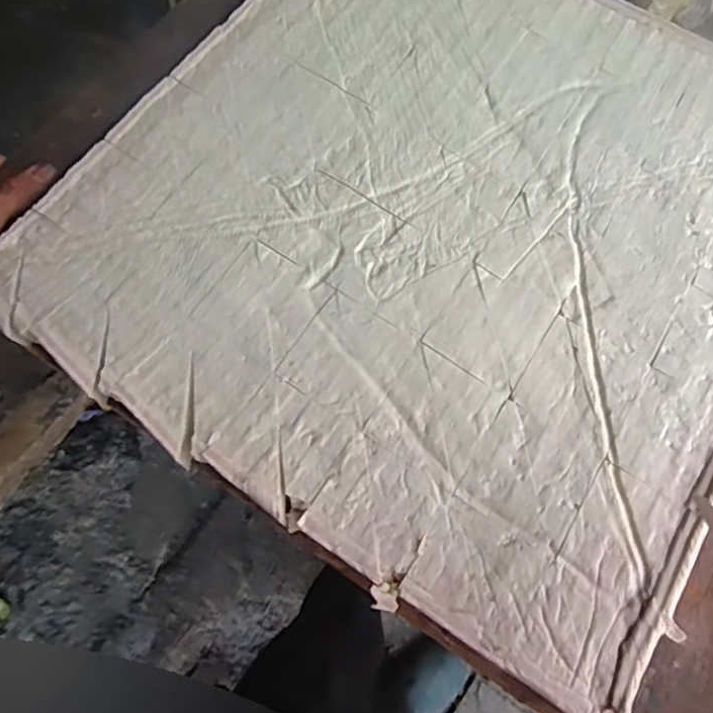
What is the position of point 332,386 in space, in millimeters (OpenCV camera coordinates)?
(-13, 17, 403)

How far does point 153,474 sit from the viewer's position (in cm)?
148.3

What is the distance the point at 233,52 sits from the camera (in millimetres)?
475

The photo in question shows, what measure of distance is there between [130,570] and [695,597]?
1.304 meters

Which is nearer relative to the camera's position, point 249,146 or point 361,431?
point 361,431

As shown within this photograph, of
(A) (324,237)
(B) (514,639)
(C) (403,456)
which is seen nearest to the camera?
(B) (514,639)

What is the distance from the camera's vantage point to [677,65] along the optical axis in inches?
17.64

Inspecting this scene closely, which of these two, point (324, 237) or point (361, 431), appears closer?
point (361, 431)

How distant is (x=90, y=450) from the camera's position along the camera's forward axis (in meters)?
1.506

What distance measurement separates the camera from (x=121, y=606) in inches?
56.29

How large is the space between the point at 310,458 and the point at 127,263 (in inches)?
7.18

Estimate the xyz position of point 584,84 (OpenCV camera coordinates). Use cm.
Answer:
(18.1, -21.7, 45.1)

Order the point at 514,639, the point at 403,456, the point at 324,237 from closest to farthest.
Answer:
the point at 514,639 < the point at 403,456 < the point at 324,237

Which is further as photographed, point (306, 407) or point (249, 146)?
point (249, 146)

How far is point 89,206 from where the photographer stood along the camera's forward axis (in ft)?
1.467

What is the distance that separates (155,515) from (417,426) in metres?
1.206

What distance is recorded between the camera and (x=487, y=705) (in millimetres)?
1260

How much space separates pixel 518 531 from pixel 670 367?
0.475 feet

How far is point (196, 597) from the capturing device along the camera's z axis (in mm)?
1405

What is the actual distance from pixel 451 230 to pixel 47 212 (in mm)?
275

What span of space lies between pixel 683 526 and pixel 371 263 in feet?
0.838

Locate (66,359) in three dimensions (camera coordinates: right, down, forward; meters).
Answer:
(-0.175, -0.002, 0.416)

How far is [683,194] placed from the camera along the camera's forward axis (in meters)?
0.416
